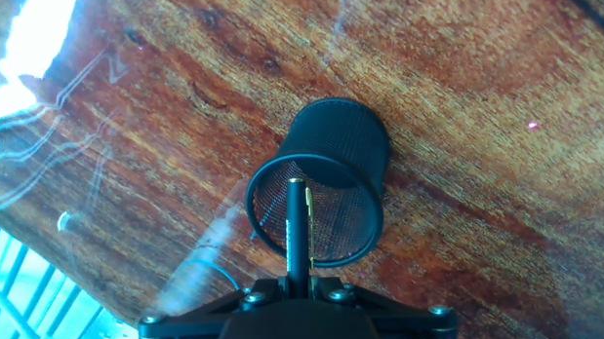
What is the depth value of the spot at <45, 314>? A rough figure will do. Approximately 61 centimeters
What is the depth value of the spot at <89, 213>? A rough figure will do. Approximately 48 centimeters
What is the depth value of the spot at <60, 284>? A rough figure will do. Approximately 56 centimeters
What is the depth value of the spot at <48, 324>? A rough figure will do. Approximately 62 centimeters
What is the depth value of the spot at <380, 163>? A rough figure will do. Approximately 31 centimeters
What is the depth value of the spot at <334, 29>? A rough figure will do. Approximately 31 centimeters
